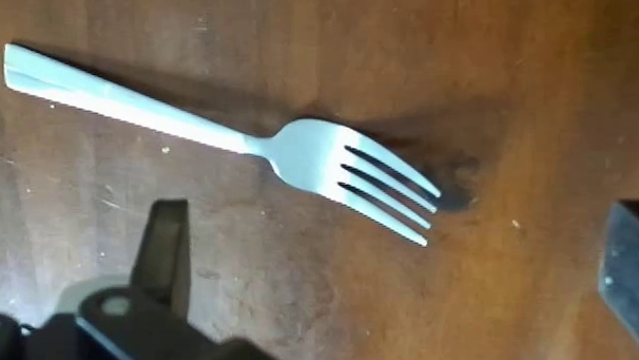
(1) Out of point (94, 308) and the fork at (271, 148), which one is the farther away?
Solution: Measured from the camera, the farther of point (94, 308) and the fork at (271, 148) is the fork at (271, 148).
(2) Could you estimate how far point (165, 106) is from the camera? In millimeters, please.
Solution: The photo places point (165, 106) at a depth of 289 millimeters.
(3) Give me the depth of point (453, 308). In millimeters, please.
Solution: The camera sees point (453, 308) at a depth of 280 millimeters.
(4) Where along the depth axis is point (290, 171), counting from the camera? In millimeters, please.
Solution: In this image, the depth of point (290, 171) is roughly 280 millimeters.
(5) What's the camera's distance to point (620, 77)? In millimeters, please.
Solution: In this image, the depth of point (620, 77) is roughly 231 millimeters.
